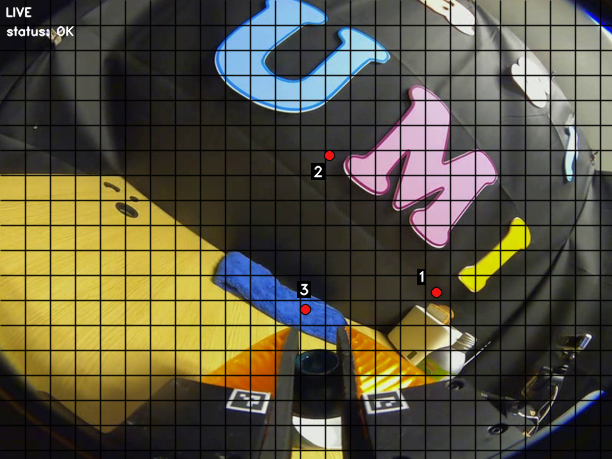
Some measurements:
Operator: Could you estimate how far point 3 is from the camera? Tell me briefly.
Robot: Roughly 531 millimetres.
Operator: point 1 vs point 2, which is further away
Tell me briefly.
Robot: Point 1 is deeper.
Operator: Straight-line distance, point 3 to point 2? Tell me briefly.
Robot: Looks like 386 millimetres.
